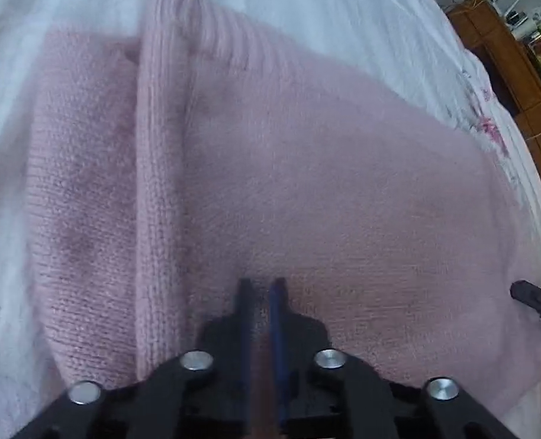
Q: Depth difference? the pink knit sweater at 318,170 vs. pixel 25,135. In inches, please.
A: 2.3
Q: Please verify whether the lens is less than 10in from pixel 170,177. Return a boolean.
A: True
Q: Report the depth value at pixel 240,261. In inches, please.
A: 4.9
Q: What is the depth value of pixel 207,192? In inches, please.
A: 4.9
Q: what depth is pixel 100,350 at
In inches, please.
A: 3.3
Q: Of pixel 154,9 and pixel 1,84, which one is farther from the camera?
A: pixel 154,9
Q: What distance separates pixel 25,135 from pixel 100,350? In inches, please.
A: 3.1
